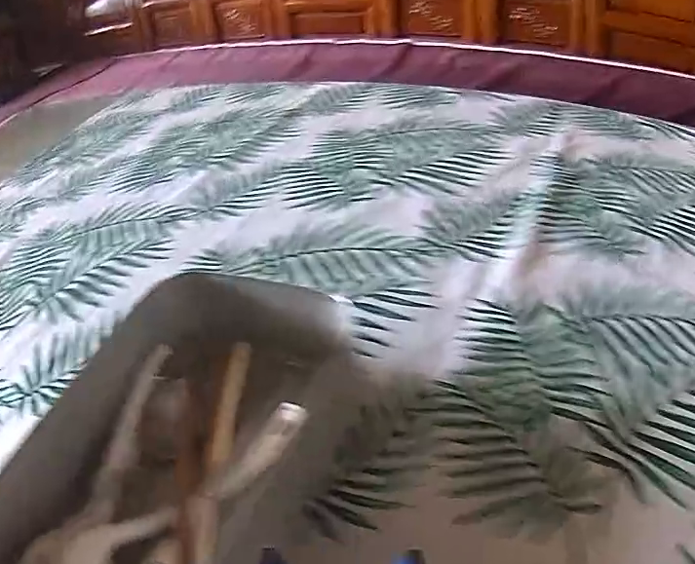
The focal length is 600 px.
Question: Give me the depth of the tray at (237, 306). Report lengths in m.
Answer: The camera is 0.326 m from the tray at (237, 306).

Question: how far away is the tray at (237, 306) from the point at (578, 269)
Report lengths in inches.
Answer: Close to 8.6 in.

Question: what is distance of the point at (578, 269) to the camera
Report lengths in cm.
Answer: The camera is 37.7 cm from the point at (578, 269).

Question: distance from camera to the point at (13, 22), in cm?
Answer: Approximately 156.1 cm.

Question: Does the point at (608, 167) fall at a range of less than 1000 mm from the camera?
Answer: Yes

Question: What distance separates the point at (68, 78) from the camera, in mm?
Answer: About 1520 mm.

